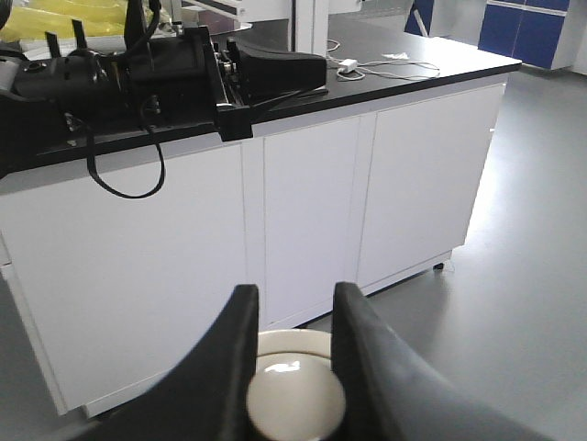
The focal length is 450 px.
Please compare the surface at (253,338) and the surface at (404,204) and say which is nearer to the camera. the surface at (253,338)
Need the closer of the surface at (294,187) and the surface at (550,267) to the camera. the surface at (294,187)
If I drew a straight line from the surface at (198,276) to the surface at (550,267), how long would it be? 55.5 in
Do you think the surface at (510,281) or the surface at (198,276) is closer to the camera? the surface at (198,276)
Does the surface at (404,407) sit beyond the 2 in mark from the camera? yes
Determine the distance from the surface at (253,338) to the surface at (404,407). 1.6 in
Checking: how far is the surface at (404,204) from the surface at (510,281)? 25.4 in
